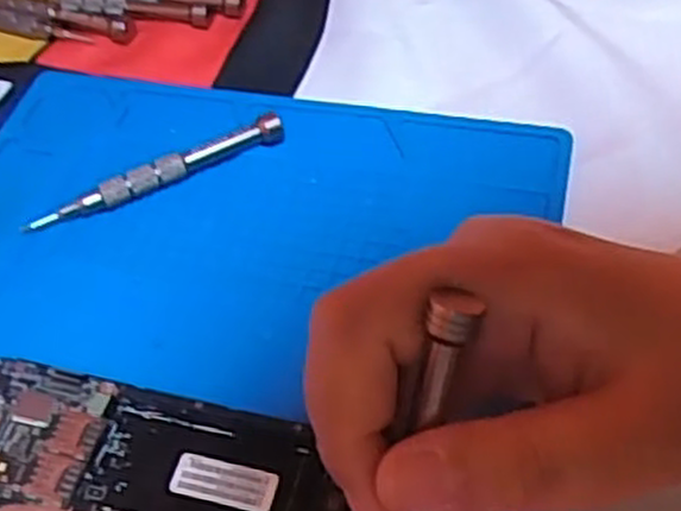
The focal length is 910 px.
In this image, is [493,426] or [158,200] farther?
[158,200]

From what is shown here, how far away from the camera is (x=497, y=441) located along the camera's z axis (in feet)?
0.604

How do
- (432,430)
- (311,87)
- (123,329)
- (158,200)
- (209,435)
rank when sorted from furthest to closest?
1. (311,87)
2. (158,200)
3. (123,329)
4. (209,435)
5. (432,430)

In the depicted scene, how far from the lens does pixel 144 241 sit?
12.85 inches

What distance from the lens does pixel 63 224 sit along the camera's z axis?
1.089 ft

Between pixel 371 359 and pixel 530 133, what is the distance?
0.632 ft

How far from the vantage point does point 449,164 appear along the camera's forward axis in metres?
0.341

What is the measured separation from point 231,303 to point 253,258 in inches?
0.83

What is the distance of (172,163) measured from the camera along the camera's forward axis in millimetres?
342

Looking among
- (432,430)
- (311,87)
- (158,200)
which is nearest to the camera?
(432,430)

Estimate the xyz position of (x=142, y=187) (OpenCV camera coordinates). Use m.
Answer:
(-0.075, -0.026, 0.339)

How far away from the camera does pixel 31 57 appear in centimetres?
40.7

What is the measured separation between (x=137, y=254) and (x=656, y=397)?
0.629 ft

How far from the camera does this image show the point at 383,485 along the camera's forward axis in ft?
0.608

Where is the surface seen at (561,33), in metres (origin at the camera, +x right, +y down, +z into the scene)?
(0.092, -0.093, 0.382)

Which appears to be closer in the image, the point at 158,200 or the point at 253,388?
the point at 253,388

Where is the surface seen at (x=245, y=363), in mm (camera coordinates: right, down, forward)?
(-30, 34, 290)

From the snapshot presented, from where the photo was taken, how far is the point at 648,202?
12.96 inches

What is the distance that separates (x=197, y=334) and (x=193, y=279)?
2.4 centimetres

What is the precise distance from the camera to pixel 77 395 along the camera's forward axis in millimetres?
280

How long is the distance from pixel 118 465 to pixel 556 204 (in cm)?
17.7

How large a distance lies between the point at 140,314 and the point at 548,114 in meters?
0.174

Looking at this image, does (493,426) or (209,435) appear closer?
(493,426)
